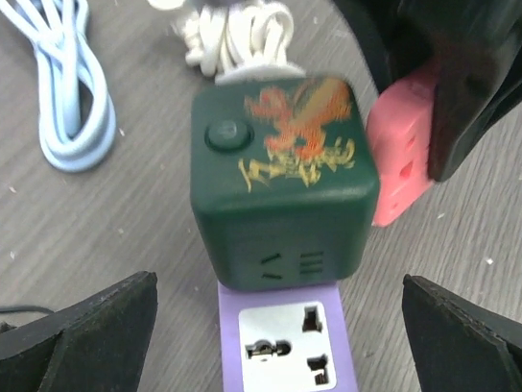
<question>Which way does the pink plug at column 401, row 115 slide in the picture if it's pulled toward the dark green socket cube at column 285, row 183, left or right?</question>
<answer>left</answer>
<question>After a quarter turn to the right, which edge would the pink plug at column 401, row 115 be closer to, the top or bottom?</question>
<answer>bottom</answer>
